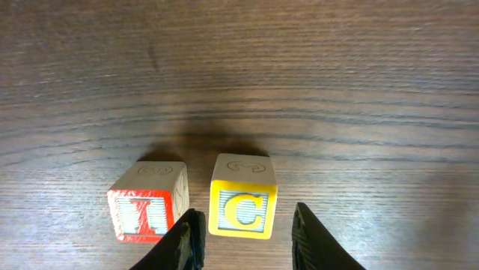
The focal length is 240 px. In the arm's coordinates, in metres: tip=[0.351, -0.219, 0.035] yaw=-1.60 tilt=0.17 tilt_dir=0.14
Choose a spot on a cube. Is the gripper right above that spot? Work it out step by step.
Cube: pixel (243, 194)
Spot straight below the gripper: (238, 201)
Offset right in the picture ≈ 0.002 m
Offset up in the picture ≈ 0.003 m
Picture right, in the arm's axes = (cos(yaw), sin(yaw)) = (cos(-1.60), sin(-1.60)) = (-0.029, -1.000)
Picture up, in the arm's axes = (-sin(yaw), cos(yaw)) = (1.000, -0.029)
Move = offset right × picture right + offset up × picture up = 0.002 × (-0.029, -1.000) + 0.003 × (1.000, -0.029) = (0.003, -0.002) m
Target = tip + move = (0.351, -0.219) + (0.003, -0.002) = (0.354, -0.221) m
Distance to move = √(0.003² + (-0.002)²) = 0.004 m
Lined up (within 0.02 m)? 0.004 < 0.02, so yes
